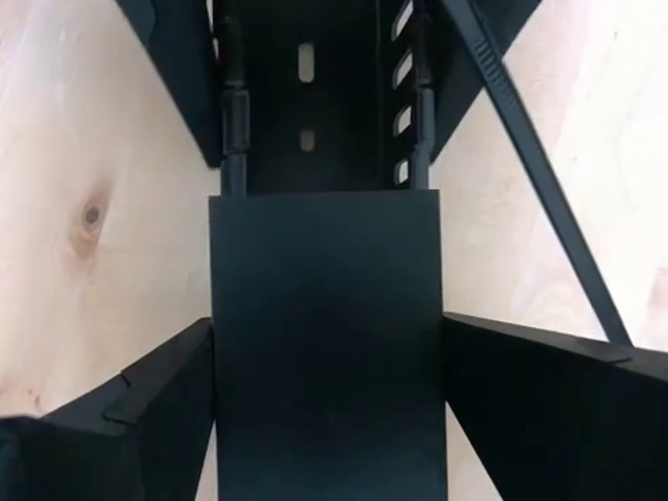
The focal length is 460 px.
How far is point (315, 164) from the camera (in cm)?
12.8
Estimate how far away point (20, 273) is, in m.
0.14
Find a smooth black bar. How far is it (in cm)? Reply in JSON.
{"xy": [326, 262], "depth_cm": 9.4}
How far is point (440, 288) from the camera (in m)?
0.10
